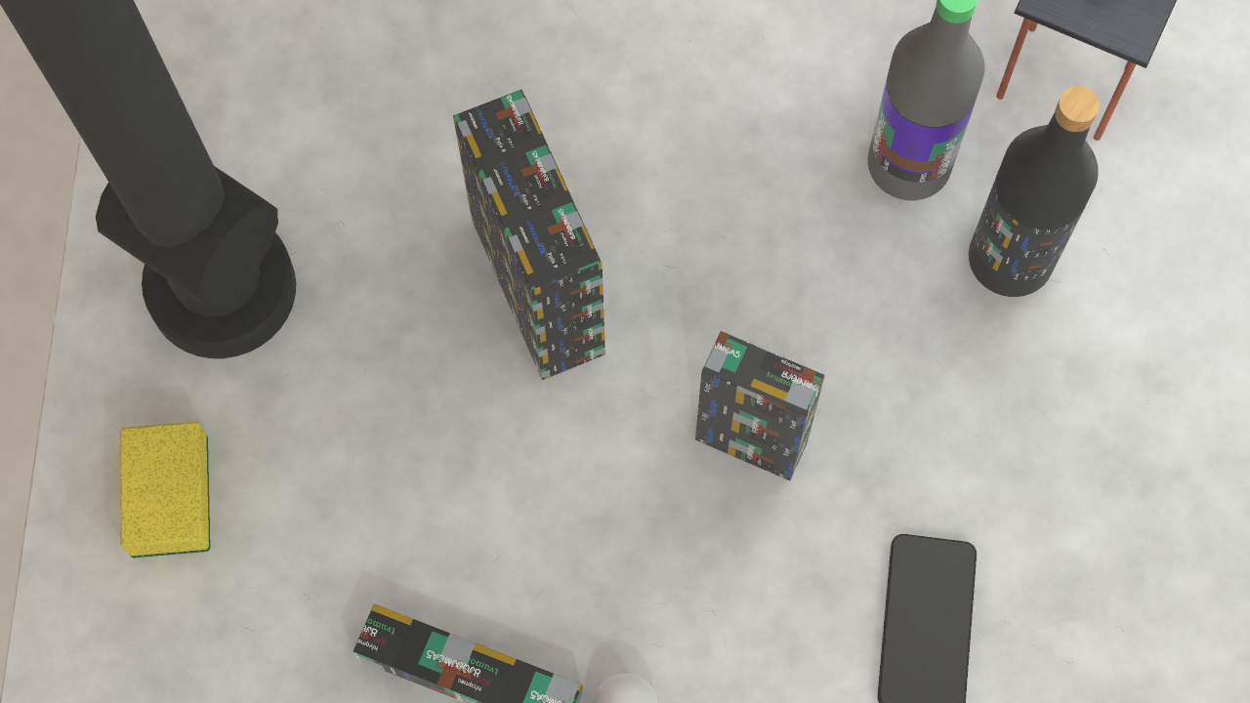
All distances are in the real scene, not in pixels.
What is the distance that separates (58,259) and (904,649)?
157.6cm

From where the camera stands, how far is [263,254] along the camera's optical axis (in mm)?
1741

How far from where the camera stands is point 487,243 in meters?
1.818

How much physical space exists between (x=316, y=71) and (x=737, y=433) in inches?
20.82

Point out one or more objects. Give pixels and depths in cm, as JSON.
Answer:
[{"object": "bottle", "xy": [927, 103], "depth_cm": 170.8}]

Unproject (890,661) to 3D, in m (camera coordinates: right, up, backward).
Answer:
(0.218, -0.254, -1.736)

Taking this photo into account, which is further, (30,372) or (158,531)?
(30,372)

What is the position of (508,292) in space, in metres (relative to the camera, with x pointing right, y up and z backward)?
(-0.100, 0.051, -1.811)

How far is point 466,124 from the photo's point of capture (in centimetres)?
167.6

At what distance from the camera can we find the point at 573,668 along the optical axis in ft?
5.719

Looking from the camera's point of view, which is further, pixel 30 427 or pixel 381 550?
pixel 30 427

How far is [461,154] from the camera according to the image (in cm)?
173.7

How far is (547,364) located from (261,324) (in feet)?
0.814

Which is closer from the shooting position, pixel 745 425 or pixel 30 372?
pixel 745 425

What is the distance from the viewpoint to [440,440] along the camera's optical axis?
1810 millimetres

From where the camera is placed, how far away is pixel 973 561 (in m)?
1.764

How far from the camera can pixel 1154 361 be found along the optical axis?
183.2 cm

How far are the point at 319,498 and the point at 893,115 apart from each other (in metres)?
0.580
